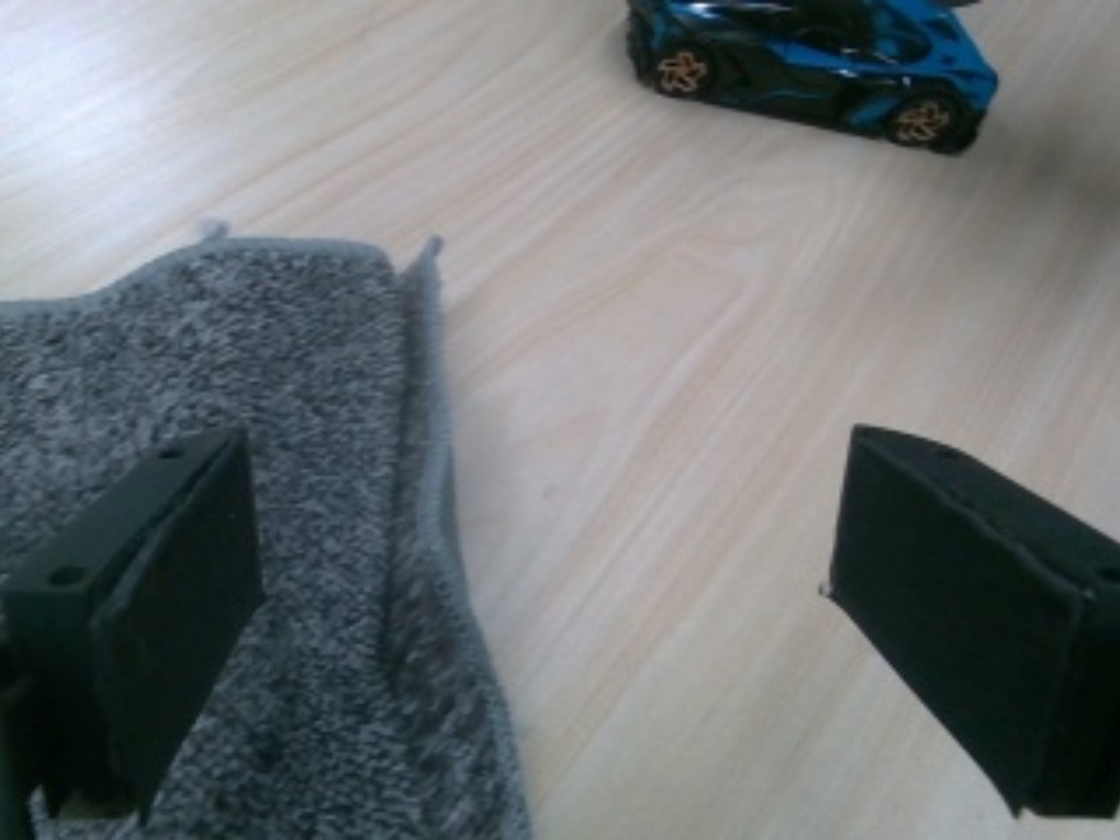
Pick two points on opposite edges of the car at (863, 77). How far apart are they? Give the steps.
Physical span: about 12.4 cm
Endpoints: (642, 77), (995, 77)
Span in the image = 995 - 642 = 353 px
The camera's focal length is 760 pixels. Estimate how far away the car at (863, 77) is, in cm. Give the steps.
Depth = focal length * physical span / span in the image = 760 * 12.4 / 353 = 26.7 cm
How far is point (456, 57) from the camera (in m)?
0.287
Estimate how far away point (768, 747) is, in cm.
17.1
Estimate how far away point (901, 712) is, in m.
0.178
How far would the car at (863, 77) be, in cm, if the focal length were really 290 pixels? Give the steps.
Depth = focal length * physical span / span in the image = 290 * 12.4 / 353 = 10.2 cm
